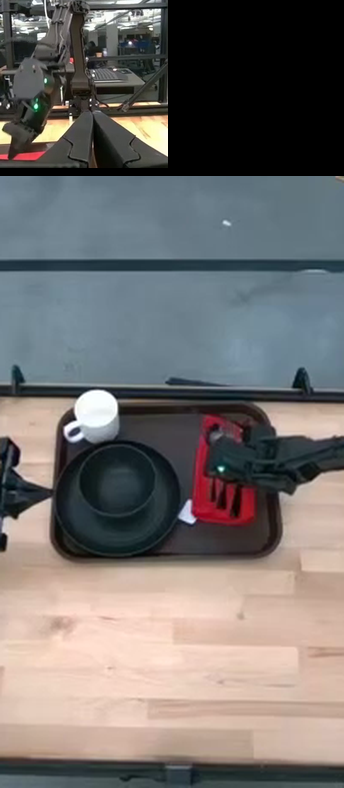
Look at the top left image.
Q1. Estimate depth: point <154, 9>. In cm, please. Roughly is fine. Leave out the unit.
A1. 356

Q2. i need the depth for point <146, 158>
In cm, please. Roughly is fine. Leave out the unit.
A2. 6

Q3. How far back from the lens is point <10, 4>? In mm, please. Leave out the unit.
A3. 1088

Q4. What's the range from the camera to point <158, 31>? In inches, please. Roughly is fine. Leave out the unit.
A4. 143

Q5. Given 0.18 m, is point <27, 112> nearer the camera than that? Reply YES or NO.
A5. NO

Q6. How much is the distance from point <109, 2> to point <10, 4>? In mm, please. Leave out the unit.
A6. 2860

